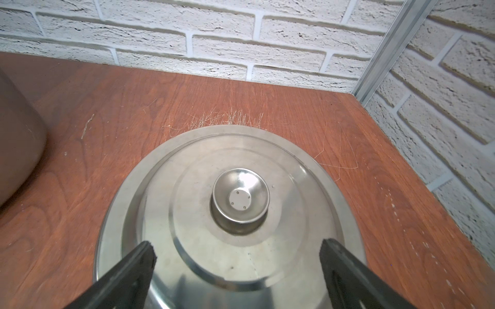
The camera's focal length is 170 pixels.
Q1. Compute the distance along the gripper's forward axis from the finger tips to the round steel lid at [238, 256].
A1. 0.027 meters

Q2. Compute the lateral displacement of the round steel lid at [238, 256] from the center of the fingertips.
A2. 0.003 meters left

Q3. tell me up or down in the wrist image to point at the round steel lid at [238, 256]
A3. Down

